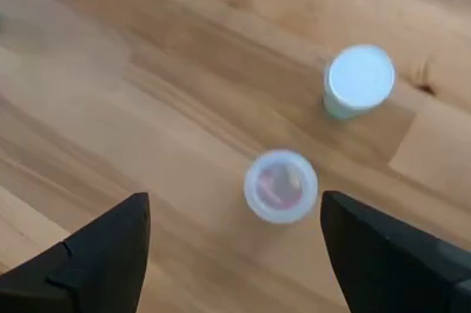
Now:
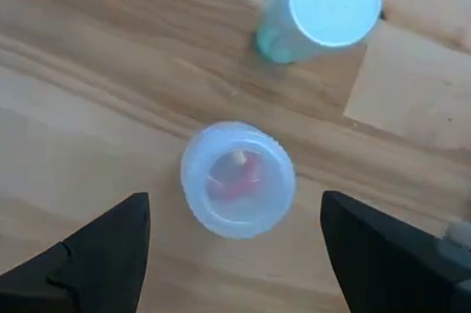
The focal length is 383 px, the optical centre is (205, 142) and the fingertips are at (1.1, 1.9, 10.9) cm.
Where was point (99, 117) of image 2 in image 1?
[205, 139]
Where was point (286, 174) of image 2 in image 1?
[311, 188]
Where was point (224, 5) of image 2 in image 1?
[307, 73]
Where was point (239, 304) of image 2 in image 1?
[280, 299]
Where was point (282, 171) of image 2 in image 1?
[308, 186]
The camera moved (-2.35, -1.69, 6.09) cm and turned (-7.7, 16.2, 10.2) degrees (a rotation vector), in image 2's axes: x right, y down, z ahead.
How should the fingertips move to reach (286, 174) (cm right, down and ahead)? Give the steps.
Match in image 1: (311, 188)
Lens distortion: small
With the camera's turn undone = (311, 188) rotated by (7.7, -16.2, -10.2) degrees = (202, 126)
Disparity in x = 202 - 286 = -84 px
Pixels from centre = 202 - 205 = -3 px
Depth = (focal length · move right - pixels from centre · move ahead) / disparity = (383 · (-2.35) - (-3) · 6.09) / (-84) = (-900.05 - (-18.27)) / (-84) = -881.78 / (-84) = 10.5 cm
Right of the camera = (x - centre x) · depth / focal length = (286 - 205) · 10.5 / 383 = 2.2 cm
Down from the camera = (y - centre y) · depth / focal length = (174 - 142) · 10.5 / 383 = 0.9 cm
From the fingertips = (right, down, depth) - fingertips = (2.2, 0.9, 10.5) - (1.1, 1.9, 10.9) = (1.1, -1.0, -0.4) cm
Between the fingers? maybe
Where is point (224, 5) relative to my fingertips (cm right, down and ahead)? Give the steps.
Match in image 1: (307, 73)
Lens distortion: small
With the camera's turn undone = (307, 73) rotated by (7.7, -16.2, -10.2) degrees = (180, 13)
Disparity in x = 180 - 224 = -44 px
Pixels from centre = 180 - 205 = -25 px
Depth = (focal length · move right - pixels from centre · move ahead) / disparity = (383 · (-2.35) - (-25) · 6.09) / (-44) = (-900.05 - (-152.25)) / (-44) = -747.8 / (-44) = 17.0 cm
Right of the camera = (x - centre x) · depth / focal length = (224 - 205) · 17.0 / 383 = 0.8 cm
Down from the camera = (y - centre y) · depth / focal length = (5 - 142) · 17.0 / 383 = -6.1 cm
From the fingertips = (right, down, depth) - fingertips = (0.8, -6.1, 17.0) - (1.1, 1.9, 10.9) = (-0.3, -8.0, 6.1) cm
Between the fingers? no
